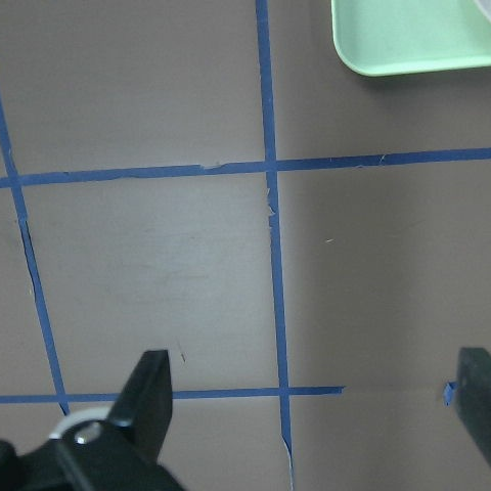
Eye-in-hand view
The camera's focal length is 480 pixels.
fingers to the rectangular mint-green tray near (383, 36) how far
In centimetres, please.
32.6 cm
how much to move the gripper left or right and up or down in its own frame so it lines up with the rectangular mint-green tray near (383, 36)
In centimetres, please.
right 6.9 cm and up 15.8 cm
